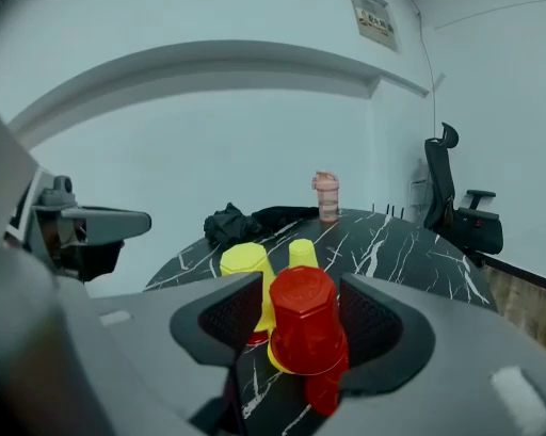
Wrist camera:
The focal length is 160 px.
[request] What's the depth of the pink bottle at column 325, row 195 in this frame?
1) 521 mm
2) 2466 mm
3) 1133 mm
4) 239 mm
[reply] 1) 521 mm
[request] What's the depth of the office chair at column 440, row 181 in this frame?
1) 663 mm
2) 1263 mm
3) 348 mm
[reply] 1) 663 mm
[request] What's the depth of the black jacket at column 229, row 221 in this frame?
1) 510 mm
2) 803 mm
[reply] 1) 510 mm
[request] What's the depth of pixel column 338, row 79 in this frame?
1) 695 mm
2) 167 mm
3) 269 mm
4) 432 mm
[reply] 1) 695 mm
[request] What's the depth of pixel column 446, row 232 in this frame?
1) 414 mm
2) 254 mm
3) 1105 mm
4) 677 mm
[reply] 4) 677 mm
